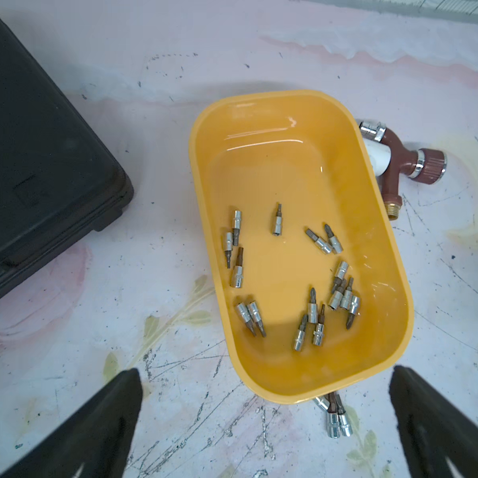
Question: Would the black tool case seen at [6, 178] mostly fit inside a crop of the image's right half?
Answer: No.

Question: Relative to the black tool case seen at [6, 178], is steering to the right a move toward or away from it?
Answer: Away from.

